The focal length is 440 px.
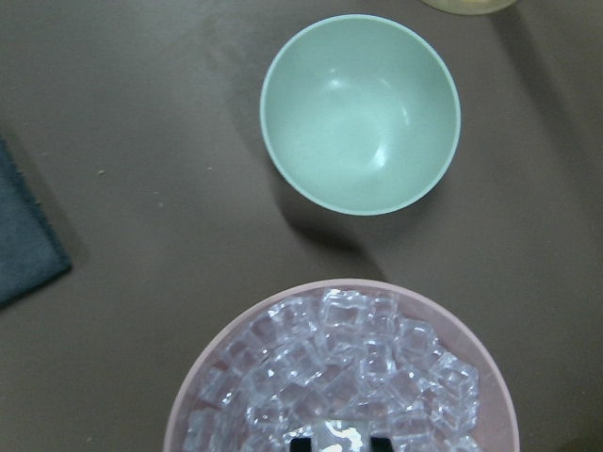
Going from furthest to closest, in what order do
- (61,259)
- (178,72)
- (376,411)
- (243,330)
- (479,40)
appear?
(479,40) > (178,72) > (61,259) > (376,411) > (243,330)

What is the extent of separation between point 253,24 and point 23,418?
34.3cm

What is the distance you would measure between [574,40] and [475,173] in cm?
14.6

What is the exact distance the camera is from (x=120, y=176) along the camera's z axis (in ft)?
1.078

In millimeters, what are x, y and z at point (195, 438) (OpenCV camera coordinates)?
(-64, 127, 258)

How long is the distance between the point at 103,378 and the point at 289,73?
0.850 feet

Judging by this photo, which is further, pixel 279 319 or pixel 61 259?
pixel 61 259

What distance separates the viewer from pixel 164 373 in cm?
32.6

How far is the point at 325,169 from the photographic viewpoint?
33.3 centimetres

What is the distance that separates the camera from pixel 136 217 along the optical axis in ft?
1.078

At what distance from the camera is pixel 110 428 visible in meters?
0.321

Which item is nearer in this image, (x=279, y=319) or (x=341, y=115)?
(x=279, y=319)

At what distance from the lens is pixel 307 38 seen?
29.2 cm

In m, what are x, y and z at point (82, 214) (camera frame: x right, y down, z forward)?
(-0.164, -0.008, 0.325)

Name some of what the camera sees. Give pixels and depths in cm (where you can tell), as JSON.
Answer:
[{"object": "pale green bowl", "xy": [360, 114], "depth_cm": 34.2}, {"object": "ice cube", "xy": [339, 437]}]

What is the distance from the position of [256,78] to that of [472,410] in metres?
0.277

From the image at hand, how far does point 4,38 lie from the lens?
12.80 inches

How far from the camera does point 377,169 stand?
0.339 metres
